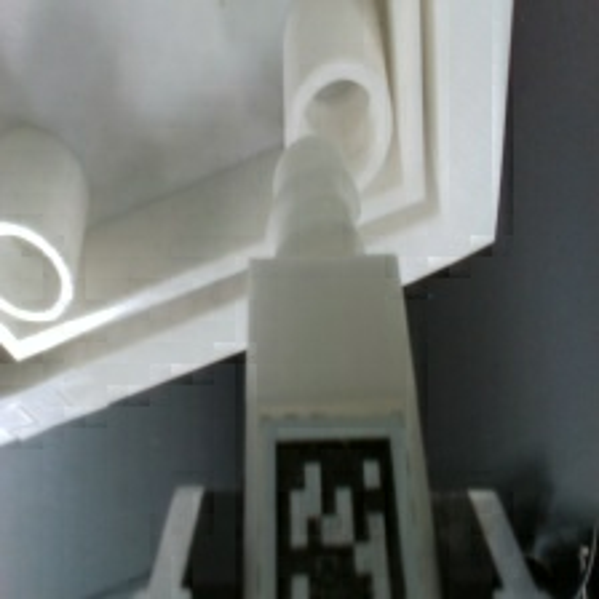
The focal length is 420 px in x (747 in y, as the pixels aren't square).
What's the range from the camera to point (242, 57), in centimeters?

Approximately 15 cm.

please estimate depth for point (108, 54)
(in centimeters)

Close to 14 cm.

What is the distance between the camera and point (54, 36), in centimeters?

Point (54, 36) sits about 14 cm away.

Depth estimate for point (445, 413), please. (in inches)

That's 11 in.

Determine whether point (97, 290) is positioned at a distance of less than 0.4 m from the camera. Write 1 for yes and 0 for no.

1

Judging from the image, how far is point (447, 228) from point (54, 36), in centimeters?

The distance is about 14 cm.

